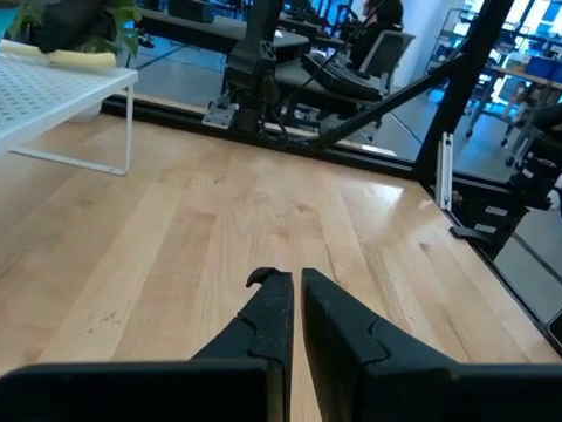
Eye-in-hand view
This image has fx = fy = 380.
Operator: Work out which of pixel column 235, row 54 and pixel column 47, row 318 is closer to the camera.
Robot: Going with pixel column 47, row 318.
Operator: What is the true 3D distance from pixel column 381, row 327 to pixel column 235, row 54 (inches)? A rough figure will do.
Robot: Roughly 27 inches in a straight line.
Operator: Checking: how far is pixel column 231, row 81 from pixel column 479, row 346 (inches)? A rough figure will do.
Robot: Close to 22 inches.
Operator: What's the z-distance of pixel column 187, row 165 from the camera (inches)? A rough figure will do.
Robot: Around 23 inches.
Operator: Which is closer to the camera if you compare pixel column 479, row 346 and pixel column 231, row 81?
Robot: Should be pixel column 479, row 346.
Operator: How far apart are pixel column 187, row 165 and pixel column 501, row 308 in real space, point to point (inches)? A rough figure will do.
Robot: About 18 inches apart.
